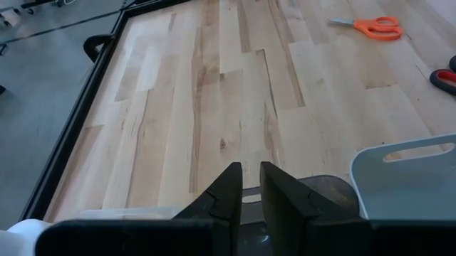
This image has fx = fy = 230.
Q: in the gripper's own frame, how should the end effector translate to align with the pale blue-grey plastic bin at 404,188?
1) right: 7 inches, down: 3 inches 2) left: 7 inches, down: 3 inches 3) left: 7 inches, up: 3 inches 4) right: 7 inches, up: 3 inches
Answer:
1
What's the depth to the pale blue-grey plastic bin at 404,188?
1) 10 inches 2) 15 inches
Answer:
1
